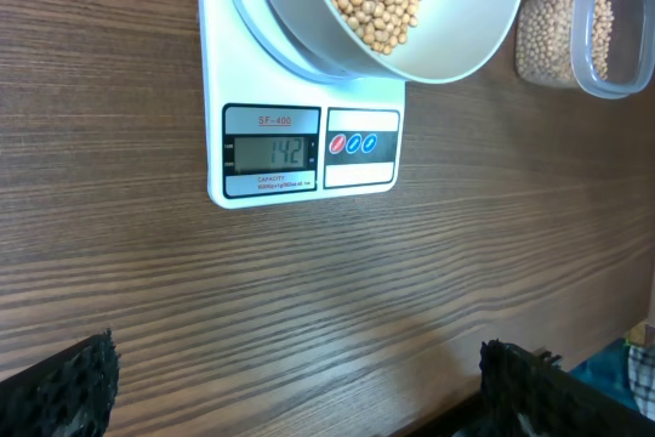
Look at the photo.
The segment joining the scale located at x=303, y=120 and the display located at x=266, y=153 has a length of 3 cm.
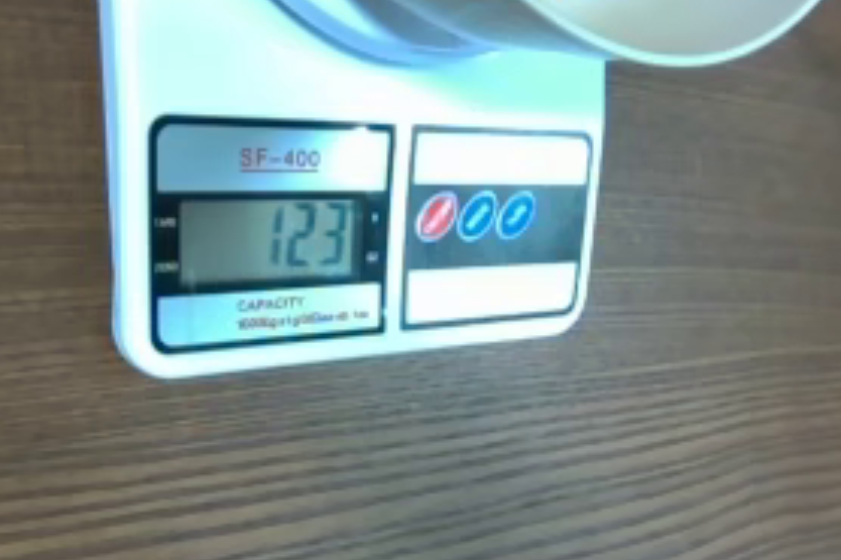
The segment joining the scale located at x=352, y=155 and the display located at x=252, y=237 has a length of 3 cm.
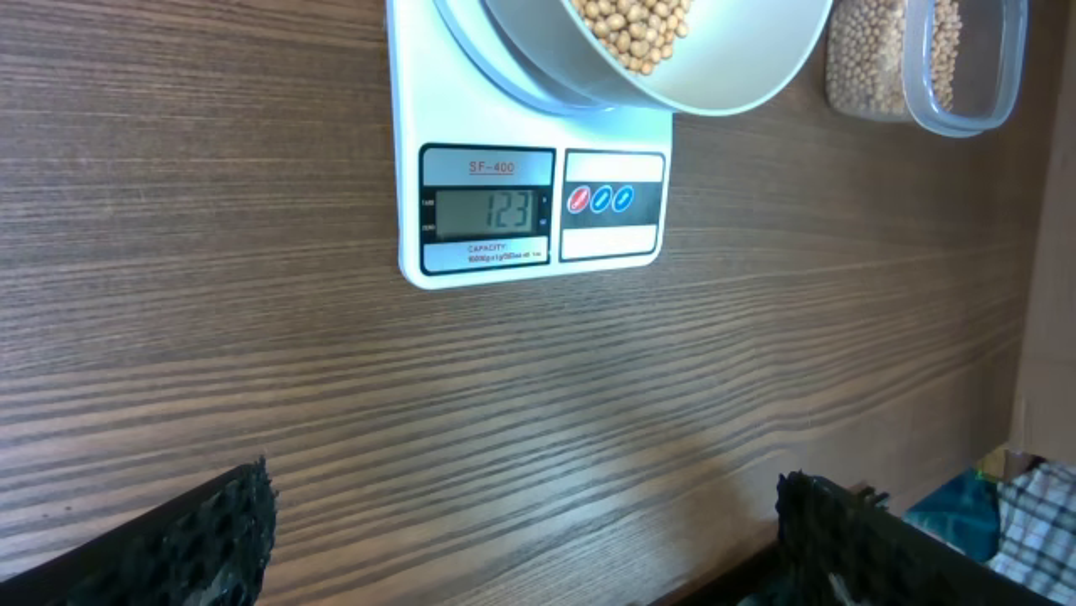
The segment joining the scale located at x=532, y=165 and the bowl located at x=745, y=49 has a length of 11 cm.
